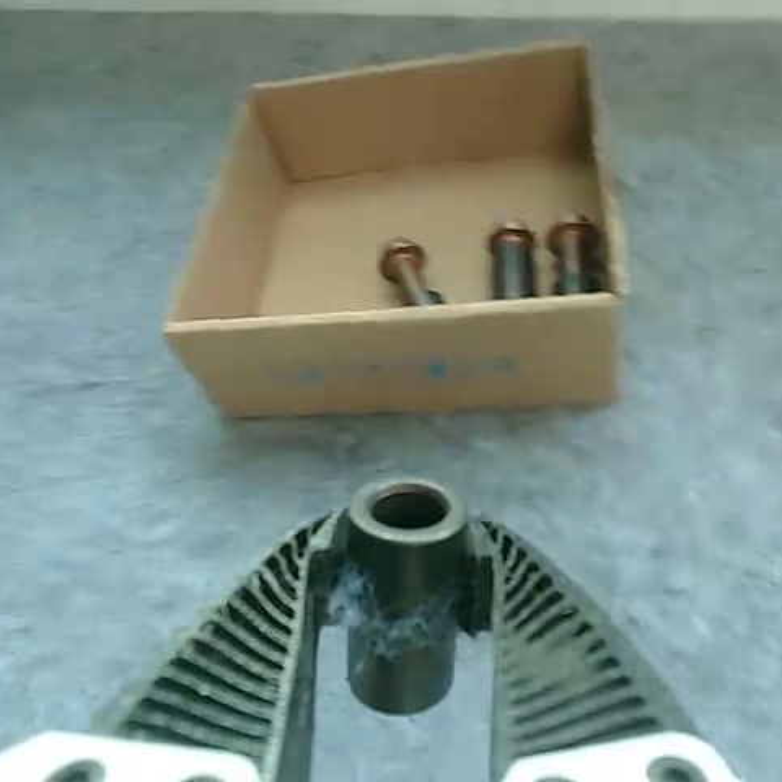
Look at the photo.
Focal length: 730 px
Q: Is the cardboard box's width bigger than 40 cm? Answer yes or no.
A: no
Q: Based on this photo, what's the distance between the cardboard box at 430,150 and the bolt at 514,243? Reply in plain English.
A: About 8 cm apart.
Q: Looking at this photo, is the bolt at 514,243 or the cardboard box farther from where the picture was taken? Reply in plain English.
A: The cardboard box is the more distant one.
